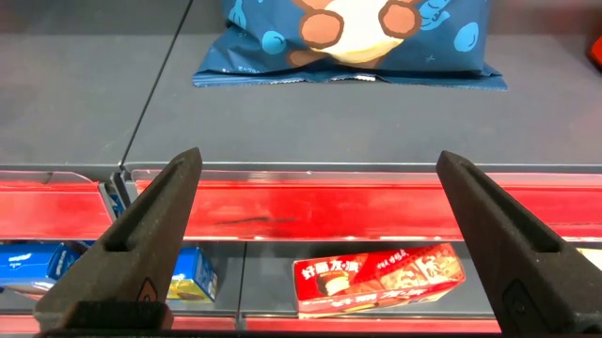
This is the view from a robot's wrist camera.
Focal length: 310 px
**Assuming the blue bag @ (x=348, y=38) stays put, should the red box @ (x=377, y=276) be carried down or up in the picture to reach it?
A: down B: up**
B

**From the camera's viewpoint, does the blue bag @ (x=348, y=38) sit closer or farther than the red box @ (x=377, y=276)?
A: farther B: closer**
B

